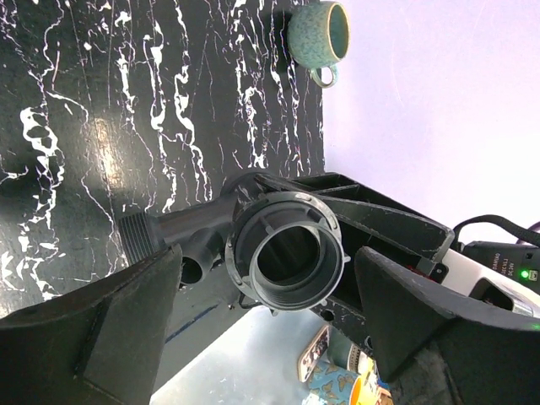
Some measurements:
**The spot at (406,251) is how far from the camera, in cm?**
21.9 centimetres

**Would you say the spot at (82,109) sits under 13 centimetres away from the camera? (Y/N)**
N

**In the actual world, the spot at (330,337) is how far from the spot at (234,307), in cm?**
47.7 centimetres

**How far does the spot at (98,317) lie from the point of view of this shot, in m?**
0.076 metres

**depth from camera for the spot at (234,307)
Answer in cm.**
54.4 centimetres

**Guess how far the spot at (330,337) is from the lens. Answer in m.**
0.914 metres

